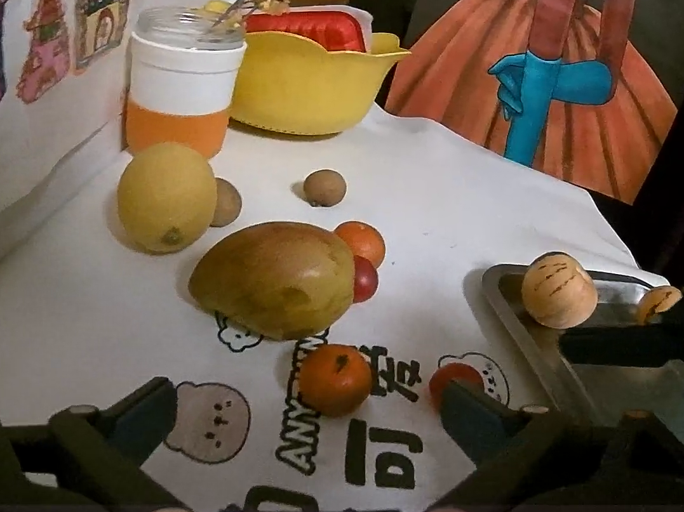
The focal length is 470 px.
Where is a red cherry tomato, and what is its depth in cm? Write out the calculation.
Location: (369, 280)
Edges: (366, 259), (366, 300)
Span in the image = 300 - 259 = 41 px
Actual span: about 2.2 cm
Distance = focal length * actual span / span in the image = 470 * 2.2 / 41 = 25.2 cm
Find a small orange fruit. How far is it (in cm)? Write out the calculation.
Location: (362, 238)
Edges: (345, 222), (383, 259)
Span in the image = sqrt((383 - 345)^2 + (259 - 222)^2) = 53 px
Actual span: about 3.1 cm
Distance = focal length * actual span / span in the image = 470 * 3.1 / 53 = 27.5 cm
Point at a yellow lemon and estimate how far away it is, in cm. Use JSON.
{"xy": [169, 186], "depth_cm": 22.4}
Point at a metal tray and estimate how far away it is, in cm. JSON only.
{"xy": [596, 395], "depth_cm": 22.6}
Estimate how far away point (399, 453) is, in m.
0.181
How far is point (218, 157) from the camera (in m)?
0.362
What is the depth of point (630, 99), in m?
0.719
